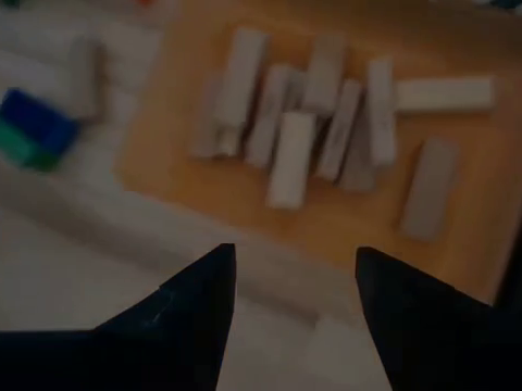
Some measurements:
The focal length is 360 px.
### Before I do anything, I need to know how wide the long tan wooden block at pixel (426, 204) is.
roughly 28 mm

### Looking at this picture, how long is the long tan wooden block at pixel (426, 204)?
roughly 76 mm

